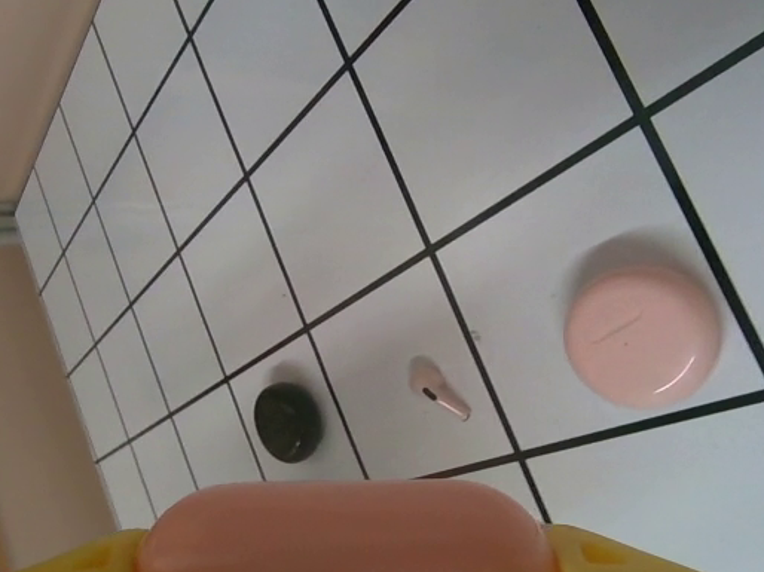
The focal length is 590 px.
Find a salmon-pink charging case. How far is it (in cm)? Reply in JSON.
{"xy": [641, 330], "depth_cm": 19.1}
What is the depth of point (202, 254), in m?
0.41
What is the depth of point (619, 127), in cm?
20.2
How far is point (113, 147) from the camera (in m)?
0.47
